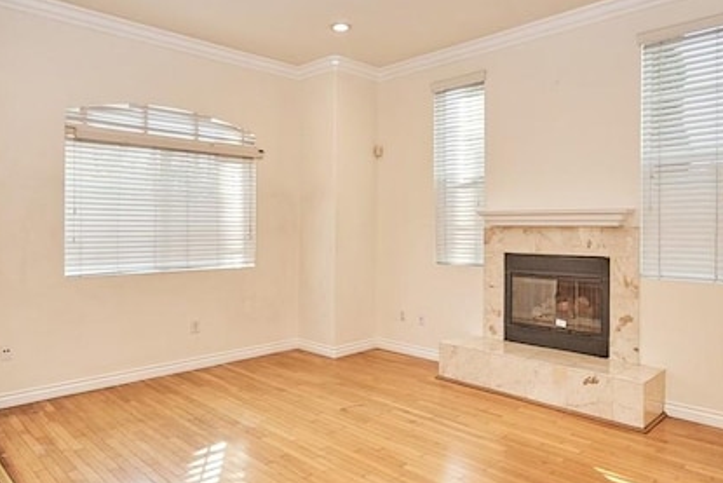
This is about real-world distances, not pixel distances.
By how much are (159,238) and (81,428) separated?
69.1 inches

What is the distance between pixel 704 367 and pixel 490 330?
1.63 m

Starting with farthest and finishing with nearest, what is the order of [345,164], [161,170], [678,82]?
[345,164]
[161,170]
[678,82]

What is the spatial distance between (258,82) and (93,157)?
189 centimetres

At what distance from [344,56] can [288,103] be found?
78cm

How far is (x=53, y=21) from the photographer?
4.00 m

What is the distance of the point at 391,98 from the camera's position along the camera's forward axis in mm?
5843

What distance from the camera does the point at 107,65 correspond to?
4.32 meters

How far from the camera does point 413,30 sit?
4.73m

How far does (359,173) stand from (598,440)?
3.34 meters

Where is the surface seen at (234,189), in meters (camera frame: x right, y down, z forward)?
(-1.27, -0.52, 5.31)

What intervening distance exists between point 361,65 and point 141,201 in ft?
8.73

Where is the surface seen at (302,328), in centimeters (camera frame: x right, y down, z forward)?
(-66, 94, 589)

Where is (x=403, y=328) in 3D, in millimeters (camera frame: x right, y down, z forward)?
(425, 912, 5796)

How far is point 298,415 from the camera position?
3883 millimetres

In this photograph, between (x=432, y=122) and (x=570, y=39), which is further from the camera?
(x=432, y=122)

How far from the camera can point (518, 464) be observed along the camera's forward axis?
3184mm

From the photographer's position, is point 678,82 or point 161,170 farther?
point 161,170

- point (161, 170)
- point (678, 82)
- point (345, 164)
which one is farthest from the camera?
point (345, 164)

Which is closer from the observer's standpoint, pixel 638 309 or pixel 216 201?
pixel 638 309

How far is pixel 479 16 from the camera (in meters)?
4.45

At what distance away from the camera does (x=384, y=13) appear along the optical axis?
4320 mm

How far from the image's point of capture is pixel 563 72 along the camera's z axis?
4.55 metres
